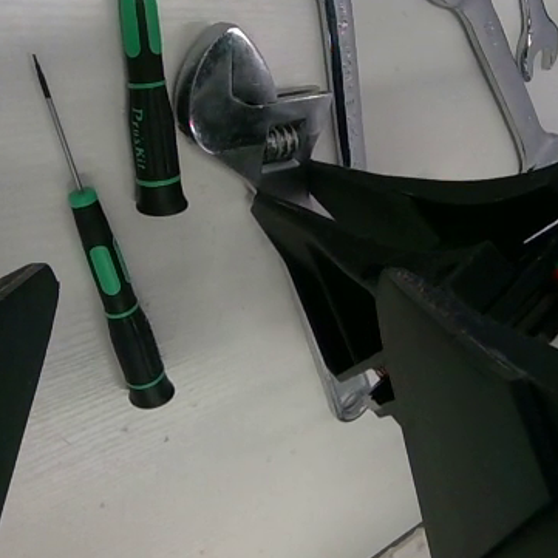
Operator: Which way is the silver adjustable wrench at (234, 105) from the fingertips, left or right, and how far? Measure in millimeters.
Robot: right 3
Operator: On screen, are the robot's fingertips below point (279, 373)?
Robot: no
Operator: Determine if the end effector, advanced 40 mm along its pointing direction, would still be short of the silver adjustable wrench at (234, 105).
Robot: yes
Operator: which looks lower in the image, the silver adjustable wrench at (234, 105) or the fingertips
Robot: the fingertips
